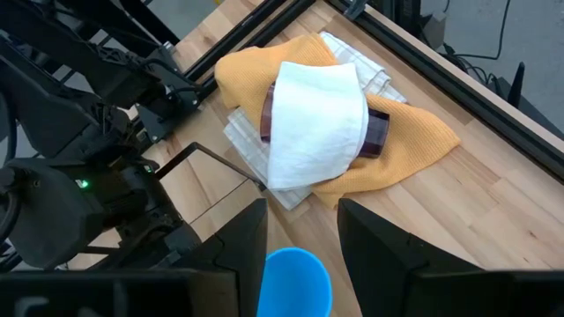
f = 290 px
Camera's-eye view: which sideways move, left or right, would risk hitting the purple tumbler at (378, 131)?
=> right
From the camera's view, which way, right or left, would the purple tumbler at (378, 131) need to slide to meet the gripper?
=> left
